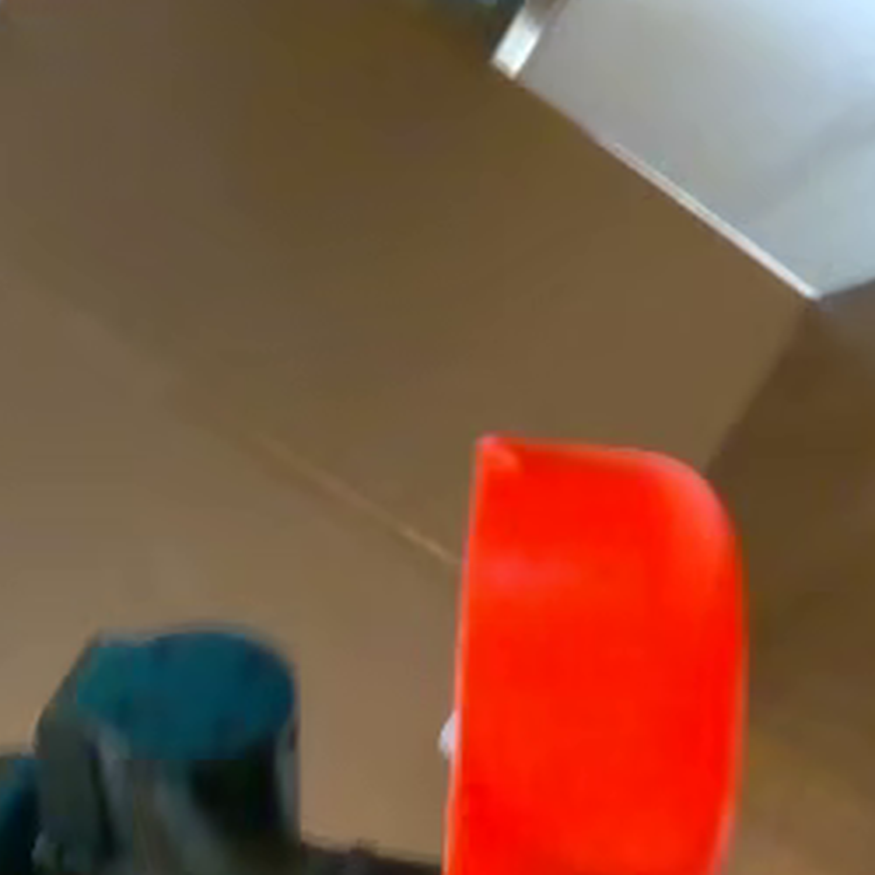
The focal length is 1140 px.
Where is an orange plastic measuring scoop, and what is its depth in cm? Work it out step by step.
Location: (596, 663)
Edge pixels: (461, 702), (741, 720)
Apparent size = √((741 − 461)² + (720 − 702)²) = 281 px
Real size ≈ 2.4 cm
Depth = focal length × real size ÷ apparent size = 1140 × 2.4 ÷ 281 = 9.7 cm
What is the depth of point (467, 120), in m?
1.01
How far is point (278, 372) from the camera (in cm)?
99.1
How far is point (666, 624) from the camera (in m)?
0.10
